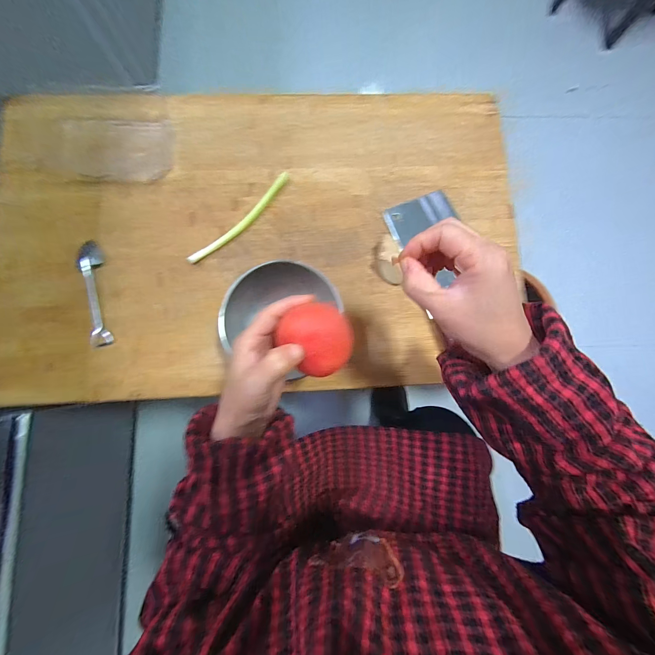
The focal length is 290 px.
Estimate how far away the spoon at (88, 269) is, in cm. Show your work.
Edge pixels: (87, 241), (101, 347)
Physical size across the line of sight ≈ 14.4 cm
Apparent size = √((101 − 87)² + (347 − 241)²) = 107 px
Distance = focal length × physical size ÷ apparent size = 290 × 14.4 ÷ 107 = 39.0 cm
